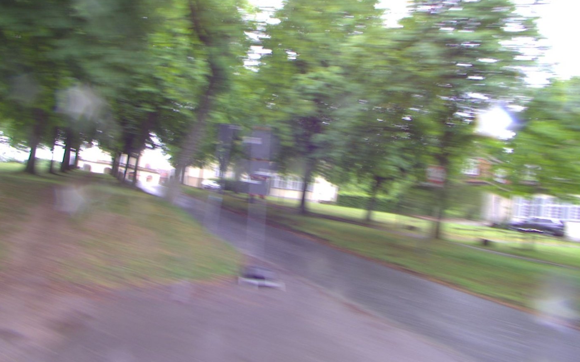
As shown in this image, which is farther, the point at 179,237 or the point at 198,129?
the point at 198,129

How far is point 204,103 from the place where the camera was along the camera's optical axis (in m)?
11.1

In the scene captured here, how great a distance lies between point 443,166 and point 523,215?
30.1 meters

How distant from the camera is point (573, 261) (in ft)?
51.5

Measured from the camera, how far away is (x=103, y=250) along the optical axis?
698 centimetres

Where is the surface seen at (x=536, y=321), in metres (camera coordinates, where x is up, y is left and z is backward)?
(-2.64, -4.76, -8.20)

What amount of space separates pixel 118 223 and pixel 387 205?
46266 mm

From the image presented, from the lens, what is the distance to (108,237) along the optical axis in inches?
291

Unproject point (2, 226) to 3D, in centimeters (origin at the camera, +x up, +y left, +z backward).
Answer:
(-75, 501, -675)

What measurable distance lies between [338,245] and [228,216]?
913cm

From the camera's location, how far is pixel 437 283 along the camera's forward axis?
11.5 m

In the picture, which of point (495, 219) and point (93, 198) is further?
point (495, 219)

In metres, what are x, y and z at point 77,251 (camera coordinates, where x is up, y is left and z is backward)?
(-1.16, 3.65, -6.71)

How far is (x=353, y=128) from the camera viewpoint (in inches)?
732

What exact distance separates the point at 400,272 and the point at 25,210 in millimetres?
9869

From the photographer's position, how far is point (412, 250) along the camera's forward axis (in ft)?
48.0

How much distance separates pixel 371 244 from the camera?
1629 cm

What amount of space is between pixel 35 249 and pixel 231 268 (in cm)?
367

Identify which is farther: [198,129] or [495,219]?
[495,219]

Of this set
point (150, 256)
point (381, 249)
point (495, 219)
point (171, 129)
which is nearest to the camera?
point (150, 256)

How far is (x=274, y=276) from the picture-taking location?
777cm

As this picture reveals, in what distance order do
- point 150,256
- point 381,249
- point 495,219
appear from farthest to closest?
point 495,219, point 381,249, point 150,256

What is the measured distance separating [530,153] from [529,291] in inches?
326
